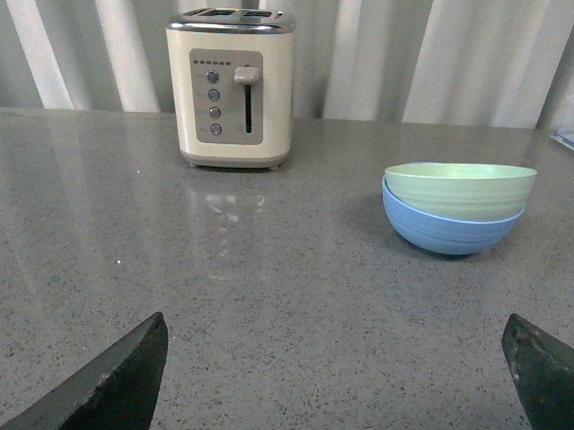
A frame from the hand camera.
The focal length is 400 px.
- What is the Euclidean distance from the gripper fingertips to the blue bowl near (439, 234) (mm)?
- 287 millimetres in a straight line.
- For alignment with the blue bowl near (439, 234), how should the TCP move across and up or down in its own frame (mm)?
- The alignment correction needed for the blue bowl near (439, 234) in the tool frame is 122 millimetres right and 104 millimetres down.
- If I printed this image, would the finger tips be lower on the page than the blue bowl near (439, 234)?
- Yes.
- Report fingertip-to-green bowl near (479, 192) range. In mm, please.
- The fingertips are 288 millimetres from the green bowl near (479, 192).
